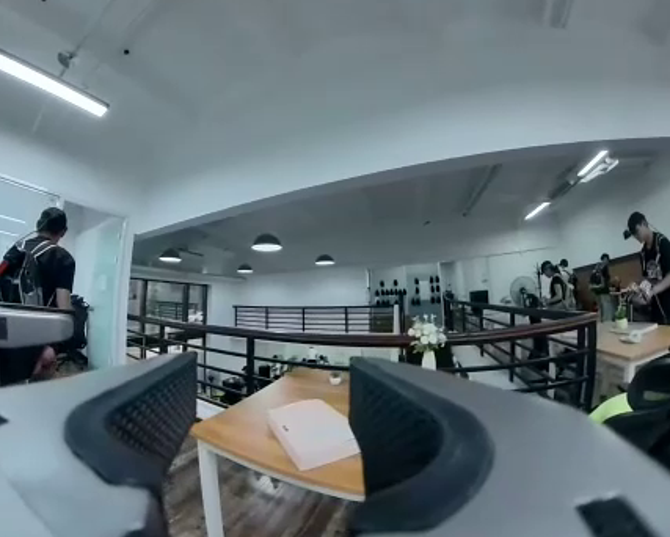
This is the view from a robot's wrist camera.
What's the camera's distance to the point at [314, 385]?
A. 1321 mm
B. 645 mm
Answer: A
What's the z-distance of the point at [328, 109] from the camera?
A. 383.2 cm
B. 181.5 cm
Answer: B
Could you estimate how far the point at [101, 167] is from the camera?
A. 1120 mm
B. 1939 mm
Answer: B
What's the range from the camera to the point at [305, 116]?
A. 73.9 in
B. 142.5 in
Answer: A
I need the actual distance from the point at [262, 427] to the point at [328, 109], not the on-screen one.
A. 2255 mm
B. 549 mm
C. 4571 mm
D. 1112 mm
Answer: A
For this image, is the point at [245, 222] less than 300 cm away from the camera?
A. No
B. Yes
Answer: A
